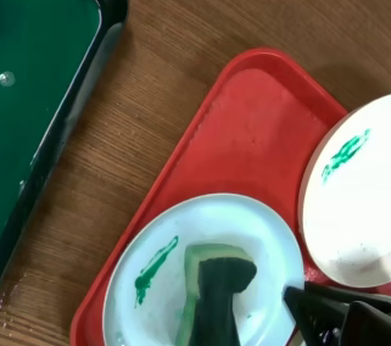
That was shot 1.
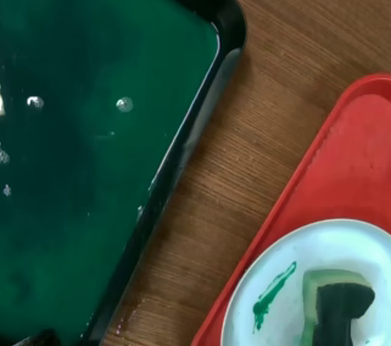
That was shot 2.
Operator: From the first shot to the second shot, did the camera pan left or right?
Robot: left
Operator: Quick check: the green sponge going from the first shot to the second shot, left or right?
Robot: right
